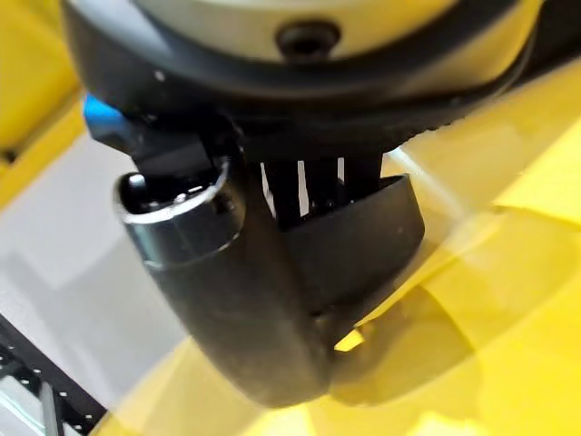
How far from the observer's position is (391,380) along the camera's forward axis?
0.09m

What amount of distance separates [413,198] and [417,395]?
65 mm

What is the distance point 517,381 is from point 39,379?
0.65m

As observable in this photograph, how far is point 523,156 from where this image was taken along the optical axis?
5.39 inches

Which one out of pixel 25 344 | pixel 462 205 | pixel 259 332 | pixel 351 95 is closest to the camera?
pixel 351 95

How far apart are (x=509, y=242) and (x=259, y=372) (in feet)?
0.32

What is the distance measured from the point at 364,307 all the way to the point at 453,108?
0.07 meters

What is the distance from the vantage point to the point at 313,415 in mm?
106

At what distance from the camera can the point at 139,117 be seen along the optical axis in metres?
0.06

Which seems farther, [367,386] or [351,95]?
[367,386]

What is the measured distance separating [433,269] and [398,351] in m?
0.04

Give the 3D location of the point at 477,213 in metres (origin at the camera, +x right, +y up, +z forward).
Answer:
(0.087, 0.006, 0.128)

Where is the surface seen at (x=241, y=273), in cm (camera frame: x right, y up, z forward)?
(-1.1, -1.1, 6.3)

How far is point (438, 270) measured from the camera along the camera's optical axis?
115 mm

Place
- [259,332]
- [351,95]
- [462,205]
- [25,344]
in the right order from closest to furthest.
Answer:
[351,95], [259,332], [462,205], [25,344]

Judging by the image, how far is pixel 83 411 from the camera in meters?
0.46

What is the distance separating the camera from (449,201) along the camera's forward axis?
154 millimetres

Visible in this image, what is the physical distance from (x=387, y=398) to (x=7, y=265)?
654mm

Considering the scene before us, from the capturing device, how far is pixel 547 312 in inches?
2.90

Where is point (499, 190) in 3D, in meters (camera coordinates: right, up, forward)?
(0.099, 0.017, 0.130)

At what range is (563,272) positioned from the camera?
78mm

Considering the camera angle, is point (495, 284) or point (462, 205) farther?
point (462, 205)

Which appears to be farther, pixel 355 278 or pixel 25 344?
pixel 25 344
